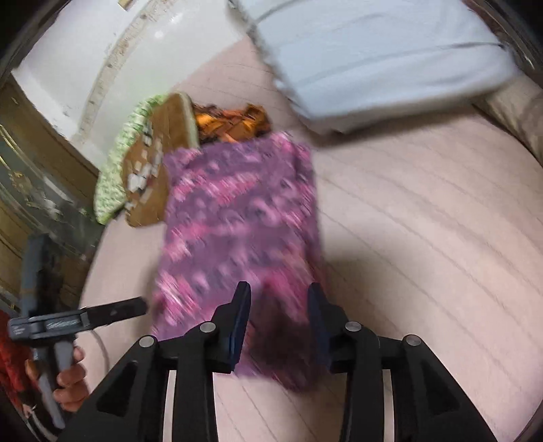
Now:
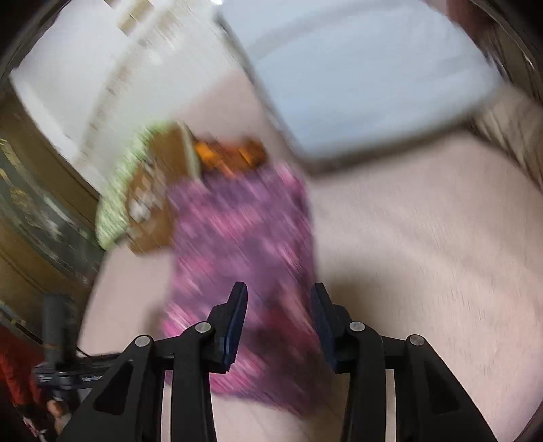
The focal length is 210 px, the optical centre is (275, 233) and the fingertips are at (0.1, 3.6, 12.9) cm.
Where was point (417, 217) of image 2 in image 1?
[428, 191]
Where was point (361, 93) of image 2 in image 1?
[374, 61]
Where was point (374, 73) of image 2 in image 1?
[388, 44]
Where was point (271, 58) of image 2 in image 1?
[276, 19]
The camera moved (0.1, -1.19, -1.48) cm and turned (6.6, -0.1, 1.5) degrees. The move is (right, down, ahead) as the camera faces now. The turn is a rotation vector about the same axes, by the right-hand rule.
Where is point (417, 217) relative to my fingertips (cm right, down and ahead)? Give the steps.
Same point in image 1: (428, 191)
Lens distortion: too large to triangulate
Depth ≈ 17.0 cm
Right of the camera ≈ 13.8 cm
Down from the camera ≈ -1.5 cm
From the fingertips = (right, down, depth) - fingertips = (13.8, -1.5, 17.0) - (0.1, 3.6, 12.9) = (13.7, -5.1, 4.1) cm
Between the fingers? no
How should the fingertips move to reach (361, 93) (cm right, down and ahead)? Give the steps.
Same point in image 1: (374, 61)
Lens distortion: too large to triangulate
Depth ≈ 17.3 cm
Right of the camera ≈ 9.2 cm
Down from the camera ≈ -14.9 cm
From the fingertips = (right, down, depth) - fingertips = (9.2, -14.9, 17.3) - (0.1, 3.6, 12.9) = (9.1, -18.5, 4.4) cm
Between the fingers? no
